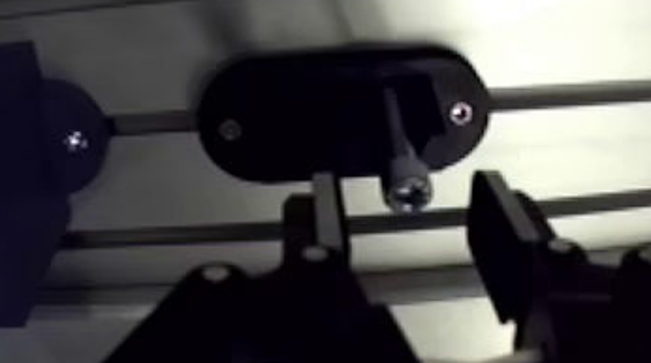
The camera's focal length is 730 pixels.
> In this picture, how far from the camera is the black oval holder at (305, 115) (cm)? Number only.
24.6
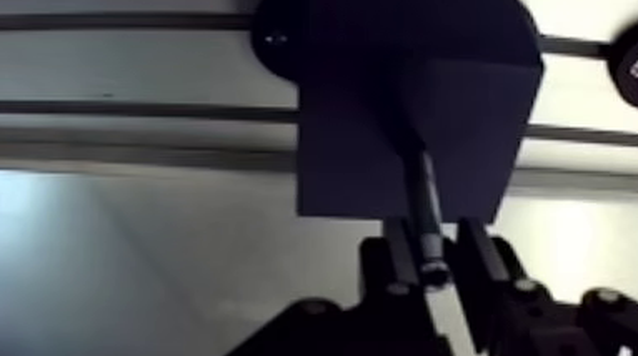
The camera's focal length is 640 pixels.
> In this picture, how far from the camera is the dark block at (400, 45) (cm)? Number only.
18.6
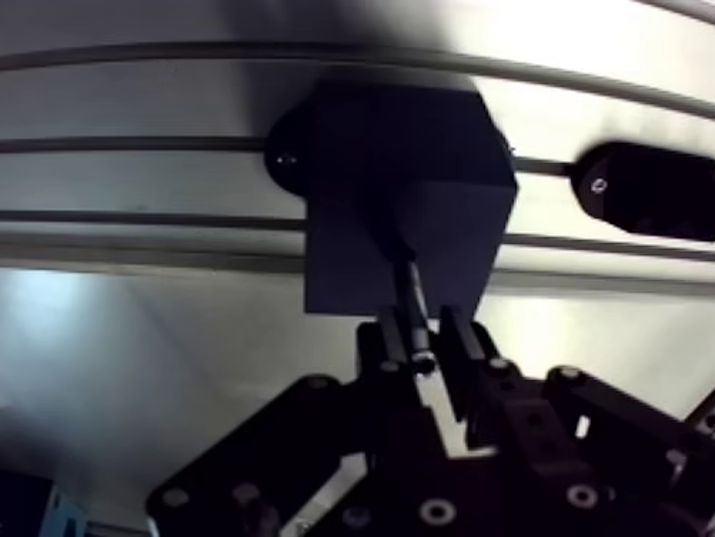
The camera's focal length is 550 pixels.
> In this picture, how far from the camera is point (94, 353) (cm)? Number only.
36.3
